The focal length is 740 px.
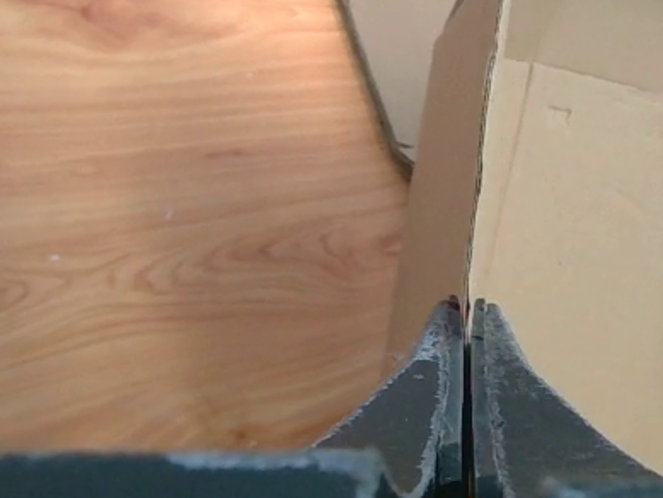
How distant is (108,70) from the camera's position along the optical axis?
1.516ft

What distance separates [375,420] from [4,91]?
15.58 inches

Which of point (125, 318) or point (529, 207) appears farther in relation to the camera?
point (125, 318)

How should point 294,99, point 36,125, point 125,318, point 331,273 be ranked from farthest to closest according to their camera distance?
point 294,99, point 331,273, point 36,125, point 125,318

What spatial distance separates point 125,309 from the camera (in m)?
0.40

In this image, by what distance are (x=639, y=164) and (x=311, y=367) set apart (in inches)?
8.43

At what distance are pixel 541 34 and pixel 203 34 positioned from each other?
24.6 centimetres

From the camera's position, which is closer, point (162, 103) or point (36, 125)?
point (36, 125)

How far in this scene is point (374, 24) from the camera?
1.872 ft

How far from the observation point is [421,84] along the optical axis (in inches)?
22.23

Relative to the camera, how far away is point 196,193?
448 mm

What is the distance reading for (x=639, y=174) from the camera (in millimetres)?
372

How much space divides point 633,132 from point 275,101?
24.2 centimetres

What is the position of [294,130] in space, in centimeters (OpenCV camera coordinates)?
(-2.3, -7.9, 50.2)

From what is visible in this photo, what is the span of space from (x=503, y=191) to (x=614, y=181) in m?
0.06

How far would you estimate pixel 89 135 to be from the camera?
1.429ft

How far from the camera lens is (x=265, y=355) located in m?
0.42

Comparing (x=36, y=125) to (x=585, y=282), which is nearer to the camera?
(x=585, y=282)

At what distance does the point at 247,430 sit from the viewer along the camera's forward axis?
0.40 meters

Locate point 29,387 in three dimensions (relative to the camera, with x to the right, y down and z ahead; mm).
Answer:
(-132, 62, 364)

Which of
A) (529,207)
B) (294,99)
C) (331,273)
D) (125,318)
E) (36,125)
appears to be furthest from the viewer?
(294,99)

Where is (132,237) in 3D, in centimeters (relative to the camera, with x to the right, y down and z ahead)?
(-10.3, -0.6, 41.9)

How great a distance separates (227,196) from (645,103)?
0.806 ft
